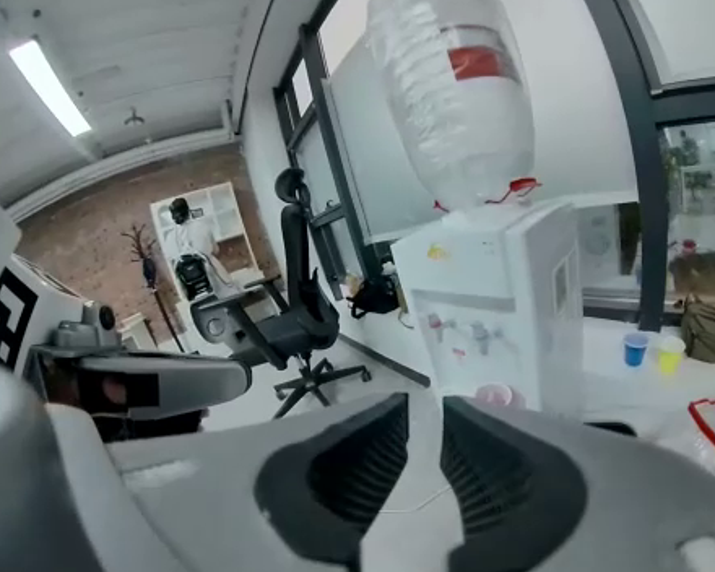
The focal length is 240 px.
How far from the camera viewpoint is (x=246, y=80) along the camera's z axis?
2048mm

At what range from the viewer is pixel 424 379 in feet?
4.018

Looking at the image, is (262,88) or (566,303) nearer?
(566,303)

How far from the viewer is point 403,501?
696 mm

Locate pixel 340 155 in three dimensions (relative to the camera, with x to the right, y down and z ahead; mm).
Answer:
(-155, -950, 1697)

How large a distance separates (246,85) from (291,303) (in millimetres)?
2547

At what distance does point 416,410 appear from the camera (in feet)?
3.626

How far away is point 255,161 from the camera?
2619mm

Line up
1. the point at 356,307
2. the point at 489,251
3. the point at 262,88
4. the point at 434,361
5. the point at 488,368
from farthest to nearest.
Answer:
the point at 262,88
the point at 356,307
the point at 434,361
the point at 488,368
the point at 489,251

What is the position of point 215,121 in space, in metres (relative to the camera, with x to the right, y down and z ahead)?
(-2.015, -2.138, 2.845)

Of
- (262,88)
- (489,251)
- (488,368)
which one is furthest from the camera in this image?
(262,88)

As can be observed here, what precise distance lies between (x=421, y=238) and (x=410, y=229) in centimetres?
104.8

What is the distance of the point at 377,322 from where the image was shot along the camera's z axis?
56.86 inches

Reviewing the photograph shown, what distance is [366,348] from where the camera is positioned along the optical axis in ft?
5.777

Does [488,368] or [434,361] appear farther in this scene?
[434,361]

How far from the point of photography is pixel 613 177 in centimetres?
43.5

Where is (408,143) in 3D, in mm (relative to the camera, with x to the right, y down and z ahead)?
(87, -270, 416)

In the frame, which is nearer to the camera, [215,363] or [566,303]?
[215,363]

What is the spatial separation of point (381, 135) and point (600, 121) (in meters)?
1.140

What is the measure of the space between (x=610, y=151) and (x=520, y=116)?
19.06 inches

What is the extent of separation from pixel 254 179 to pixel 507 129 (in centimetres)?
323.7

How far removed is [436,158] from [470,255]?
179mm

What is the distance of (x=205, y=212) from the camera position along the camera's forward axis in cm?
289.6
